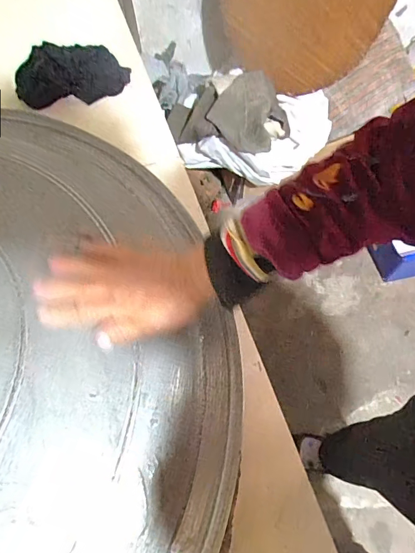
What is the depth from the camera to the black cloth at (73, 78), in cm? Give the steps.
Edge pixels: (14, 80), (130, 68)
Real span across the line of sight ≈ 20.0 cm
Apparent span = √((130 − 14)² + (80 − 68)²) = 117 px
Focal length ≈ 400 px
Depth = focal length × real span / apparent span = 400 × 20.0 / 117 = 68.4 cm
